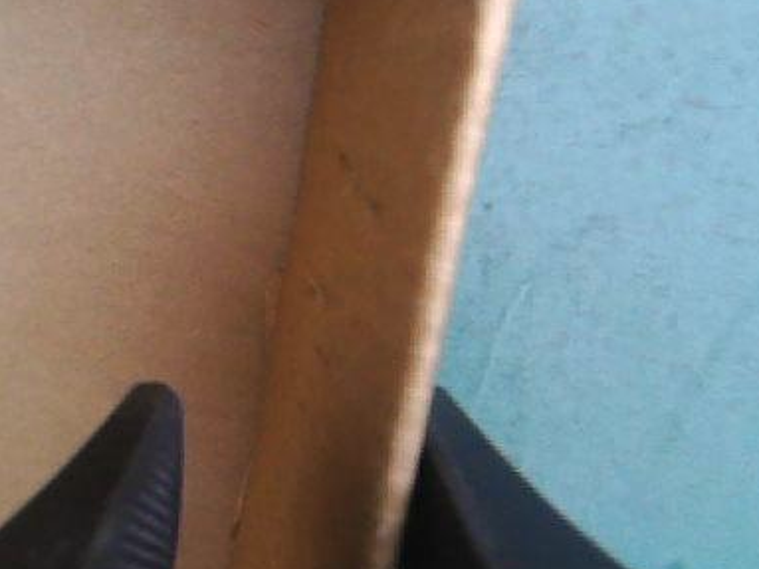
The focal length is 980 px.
<question>If the end effector travels 16 centimeters straight along where it's pointed, does it stop short of the brown box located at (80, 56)?</question>
<answer>No.</answer>
<question>left/right distance from the fingertips to the brown box</question>
<answer>3.8 centimeters to the left.</answer>
<question>The brown box - up or down from the gripper axis in the wrist image?</question>
<answer>Up.</answer>
